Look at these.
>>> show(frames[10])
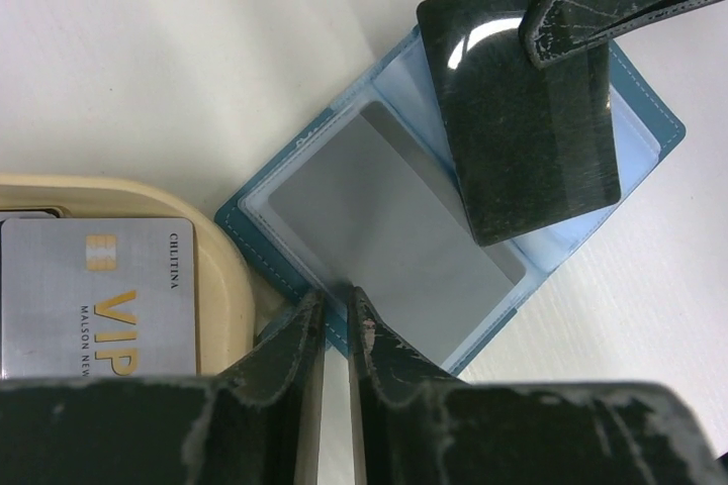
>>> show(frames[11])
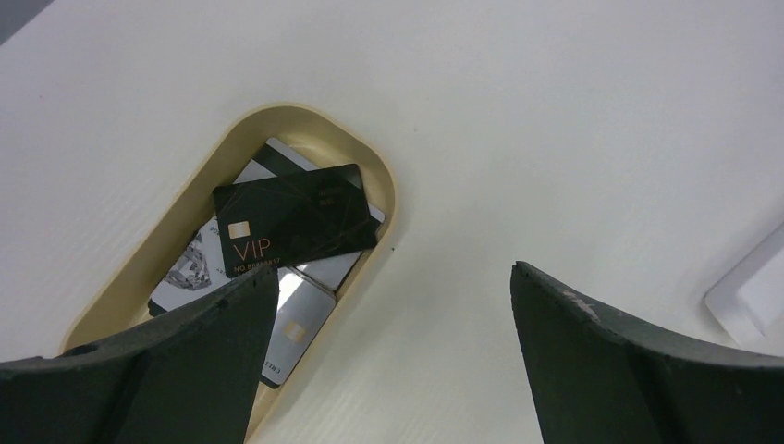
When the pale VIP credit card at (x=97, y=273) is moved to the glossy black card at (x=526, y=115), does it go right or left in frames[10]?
Right.
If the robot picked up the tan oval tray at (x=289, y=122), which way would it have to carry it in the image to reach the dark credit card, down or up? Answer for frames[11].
Down.
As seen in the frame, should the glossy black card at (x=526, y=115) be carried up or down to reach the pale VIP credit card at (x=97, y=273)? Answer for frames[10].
Down.
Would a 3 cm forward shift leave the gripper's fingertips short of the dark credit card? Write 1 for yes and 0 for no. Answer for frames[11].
1
